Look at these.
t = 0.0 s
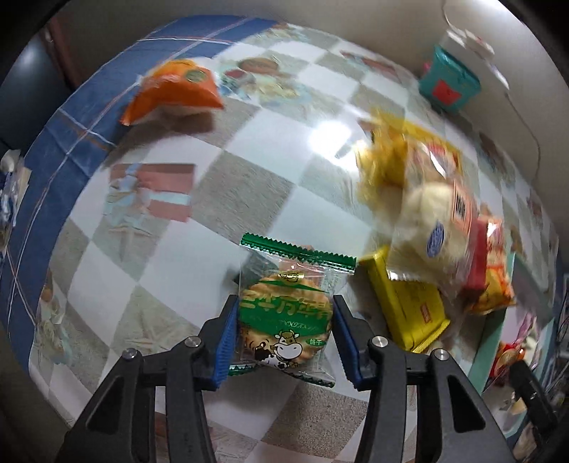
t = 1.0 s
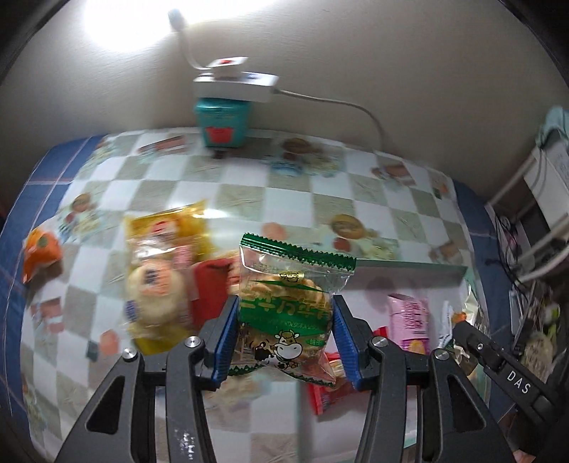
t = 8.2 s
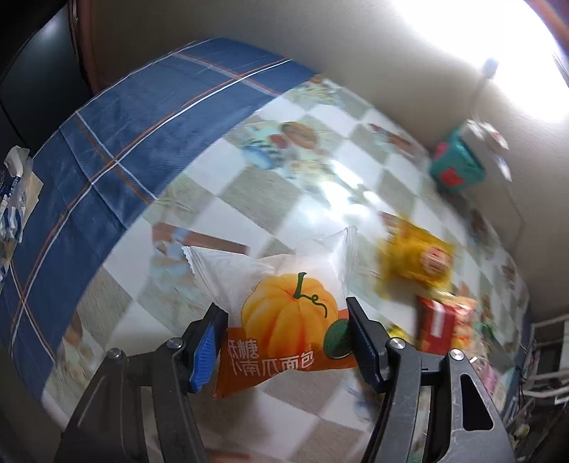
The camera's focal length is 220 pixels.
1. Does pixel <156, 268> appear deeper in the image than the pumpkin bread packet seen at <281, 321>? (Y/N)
Y
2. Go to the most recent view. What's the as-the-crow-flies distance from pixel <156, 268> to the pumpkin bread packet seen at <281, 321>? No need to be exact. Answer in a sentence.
Measured in 3D, the distance from pixel <156, 268> to the pumpkin bread packet seen at <281, 321> is 13 cm.
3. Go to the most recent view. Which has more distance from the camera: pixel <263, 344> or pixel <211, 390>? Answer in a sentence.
Between pixel <211, 390> and pixel <263, 344>, the more distant from the lens is pixel <211, 390>.
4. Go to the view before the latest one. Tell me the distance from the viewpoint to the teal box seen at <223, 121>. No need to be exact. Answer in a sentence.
Measured from the camera, the teal box seen at <223, 121> is 28 cm away.
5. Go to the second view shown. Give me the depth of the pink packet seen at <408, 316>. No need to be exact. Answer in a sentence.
Along the camera's viewing axis, the pink packet seen at <408, 316> is 20 cm out.
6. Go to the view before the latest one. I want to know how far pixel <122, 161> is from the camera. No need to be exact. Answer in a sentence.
Measured from the camera, pixel <122, 161> is 30 cm away.
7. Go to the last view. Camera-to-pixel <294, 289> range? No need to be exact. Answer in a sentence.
The z-distance from the camera to pixel <294, 289> is 10 cm.
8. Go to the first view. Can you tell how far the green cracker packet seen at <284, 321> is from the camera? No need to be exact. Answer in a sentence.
Seen from the camera, the green cracker packet seen at <284, 321> lies at a depth of 10 cm.
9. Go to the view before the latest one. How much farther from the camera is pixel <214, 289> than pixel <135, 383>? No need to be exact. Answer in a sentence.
Pixel <214, 289> is farther from the camera than pixel <135, 383> by 14 cm.
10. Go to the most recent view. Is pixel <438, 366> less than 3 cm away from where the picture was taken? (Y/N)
N
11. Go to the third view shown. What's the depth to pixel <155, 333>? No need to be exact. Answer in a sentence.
Pixel <155, 333> has a depth from the camera of 15 cm.
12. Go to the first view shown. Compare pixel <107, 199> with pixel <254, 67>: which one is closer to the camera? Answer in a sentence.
Checking pixel <107, 199> against pixel <254, 67>, the one with less depth is pixel <107, 199>.
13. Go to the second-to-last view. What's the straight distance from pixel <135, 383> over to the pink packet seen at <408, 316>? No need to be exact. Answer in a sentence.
A string stretched from pixel <135, 383> to the pink packet seen at <408, 316> would measure 25 cm.
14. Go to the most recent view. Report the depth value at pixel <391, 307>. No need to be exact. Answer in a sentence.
The estimated depth of pixel <391, 307> from the camera is 21 cm.
